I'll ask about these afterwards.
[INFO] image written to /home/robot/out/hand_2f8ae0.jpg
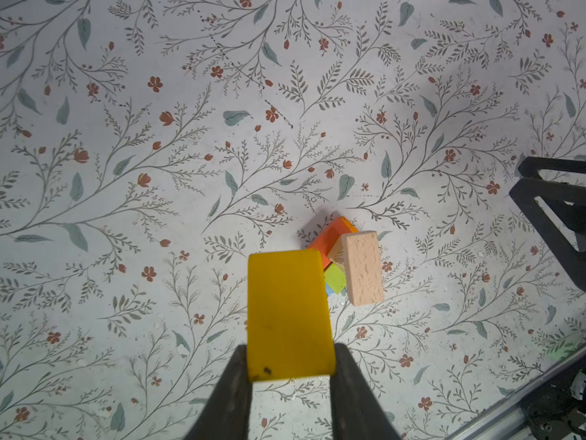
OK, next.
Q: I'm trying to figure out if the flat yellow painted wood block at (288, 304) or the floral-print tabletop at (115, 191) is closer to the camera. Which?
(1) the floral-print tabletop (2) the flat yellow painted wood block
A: (2) the flat yellow painted wood block
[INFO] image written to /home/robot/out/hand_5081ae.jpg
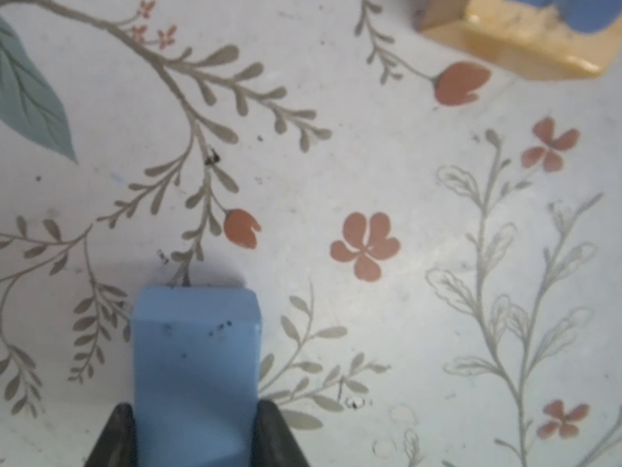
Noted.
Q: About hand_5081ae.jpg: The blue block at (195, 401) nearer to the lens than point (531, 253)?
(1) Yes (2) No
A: (1) Yes
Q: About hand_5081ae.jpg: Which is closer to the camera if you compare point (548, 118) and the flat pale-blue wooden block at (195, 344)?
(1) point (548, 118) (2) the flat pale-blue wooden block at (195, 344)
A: (2) the flat pale-blue wooden block at (195, 344)
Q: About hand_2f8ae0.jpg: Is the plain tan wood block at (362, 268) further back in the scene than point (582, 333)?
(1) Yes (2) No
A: (2) No
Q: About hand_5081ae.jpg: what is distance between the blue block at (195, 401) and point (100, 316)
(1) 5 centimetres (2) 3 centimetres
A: (2) 3 centimetres
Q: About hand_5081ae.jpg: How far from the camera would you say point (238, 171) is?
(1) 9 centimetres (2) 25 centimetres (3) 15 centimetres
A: (1) 9 centimetres
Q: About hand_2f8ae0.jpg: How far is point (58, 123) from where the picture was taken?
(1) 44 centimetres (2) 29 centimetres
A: (2) 29 centimetres
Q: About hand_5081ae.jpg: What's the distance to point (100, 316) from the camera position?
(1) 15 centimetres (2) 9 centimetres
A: (2) 9 centimetres
